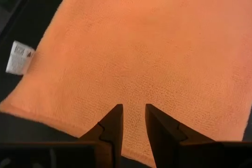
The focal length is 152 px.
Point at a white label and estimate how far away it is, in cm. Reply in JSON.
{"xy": [18, 58], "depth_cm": 12.9}
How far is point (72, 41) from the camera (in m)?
0.14
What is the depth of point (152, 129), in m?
0.09
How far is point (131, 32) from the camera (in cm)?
14.5
